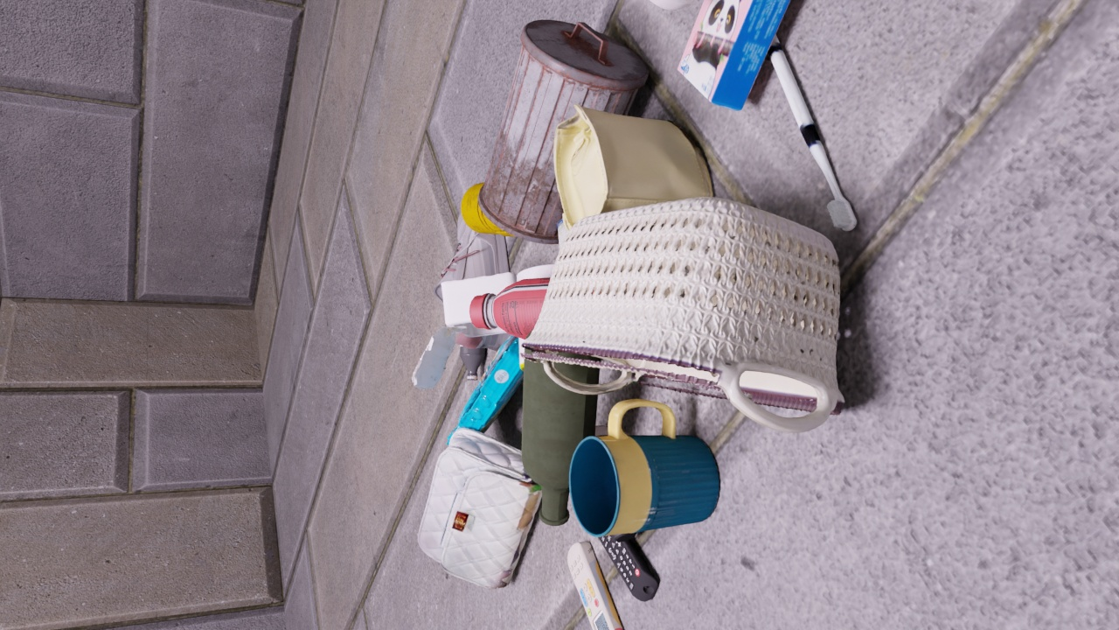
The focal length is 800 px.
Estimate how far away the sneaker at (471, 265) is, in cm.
110.7
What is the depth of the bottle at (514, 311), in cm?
80.4
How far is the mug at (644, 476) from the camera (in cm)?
69.7
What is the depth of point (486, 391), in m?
0.985
